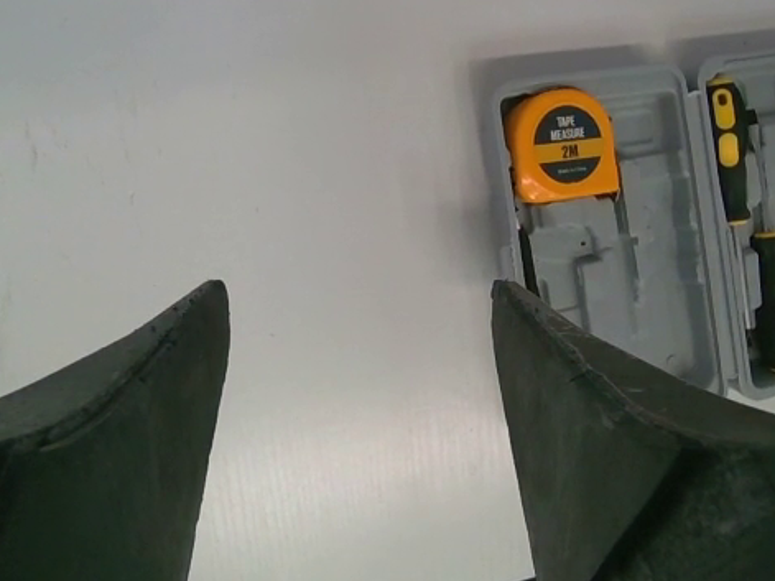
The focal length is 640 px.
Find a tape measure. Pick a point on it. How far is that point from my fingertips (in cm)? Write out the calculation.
Where the fingertips would meet: at (358, 296), depth ≈ 14.9 cm
Tape measure: at (558, 132), depth ≈ 33.2 cm
Ahead = object depth - fingertip depth = 33.2 - 14.9 = 18.3 cm
Right of the fingertips ≈ 10.1 cm
Down from the fingertips ≈ -6.2 cm
Straight-line distance = sqrt(ahead^2 + right^2 + down^2) = sqrt(18.3^2 + 10.1^2 + (-6.2)^2) = 21.8 cm
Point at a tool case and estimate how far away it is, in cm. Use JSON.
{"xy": [647, 265], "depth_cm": 36.1}
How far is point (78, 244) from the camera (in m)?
0.30
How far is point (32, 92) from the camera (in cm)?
29.5
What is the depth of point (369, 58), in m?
0.34
